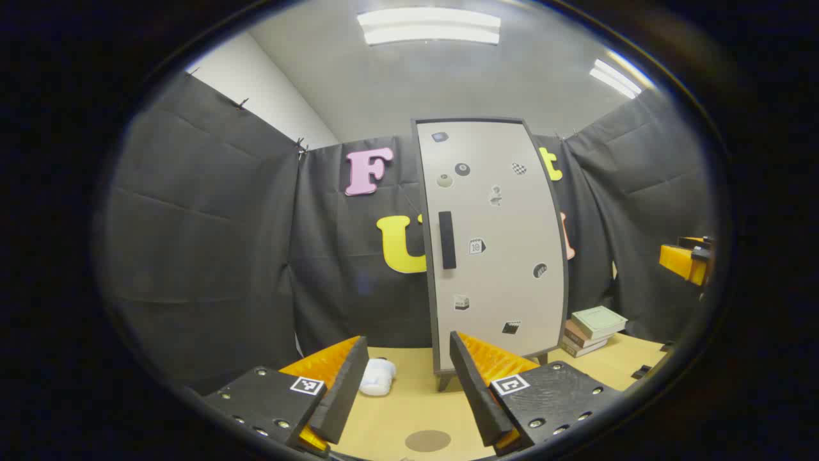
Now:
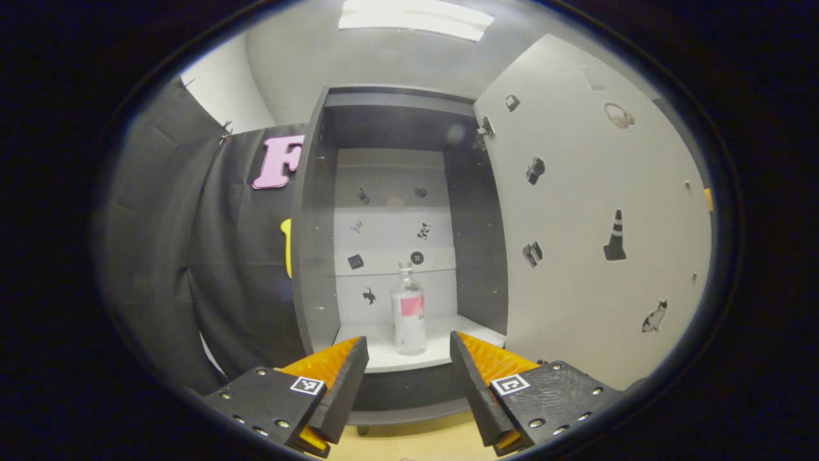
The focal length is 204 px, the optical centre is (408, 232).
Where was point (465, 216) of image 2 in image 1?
hidden
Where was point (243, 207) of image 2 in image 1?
[340, 210]
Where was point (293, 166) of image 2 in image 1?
[378, 175]
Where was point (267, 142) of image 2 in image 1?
[349, 156]
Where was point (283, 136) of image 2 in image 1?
[362, 150]
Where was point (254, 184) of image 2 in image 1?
[347, 192]
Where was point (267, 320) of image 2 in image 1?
[365, 299]
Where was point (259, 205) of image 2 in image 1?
[354, 209]
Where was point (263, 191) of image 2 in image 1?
[356, 197]
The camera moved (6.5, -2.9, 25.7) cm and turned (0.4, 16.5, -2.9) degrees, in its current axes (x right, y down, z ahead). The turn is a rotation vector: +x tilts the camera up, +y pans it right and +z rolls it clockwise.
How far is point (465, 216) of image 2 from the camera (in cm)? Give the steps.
In image 1: hidden, so can't triangulate
Depth by eye ≈ 55.7 cm
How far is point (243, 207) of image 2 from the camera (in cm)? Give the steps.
In image 1: (340, 210)
Lens distortion: too large to triangulate
Depth by eye ≈ 69.2 cm
